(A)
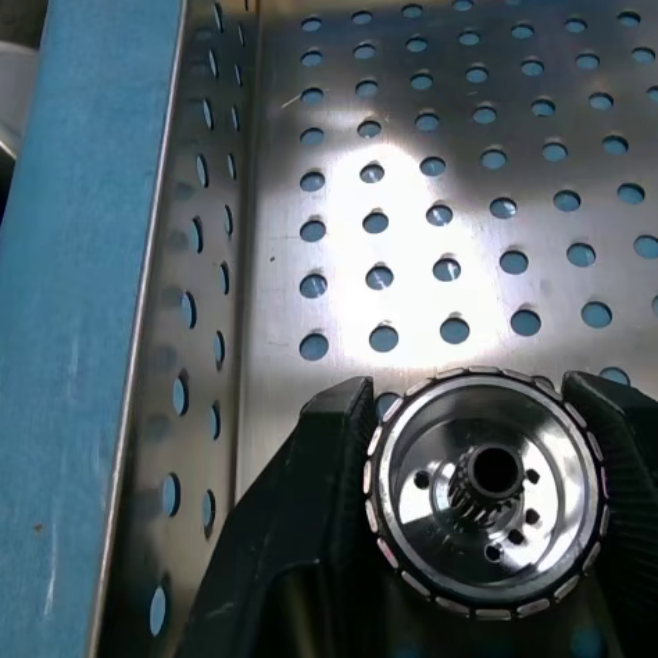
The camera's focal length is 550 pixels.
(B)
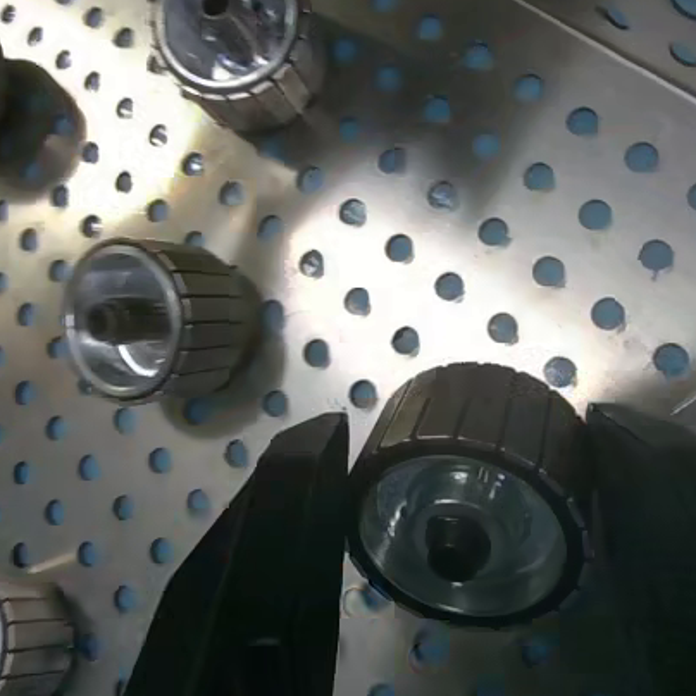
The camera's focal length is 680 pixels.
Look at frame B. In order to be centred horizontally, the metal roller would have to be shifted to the right.
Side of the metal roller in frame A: right.
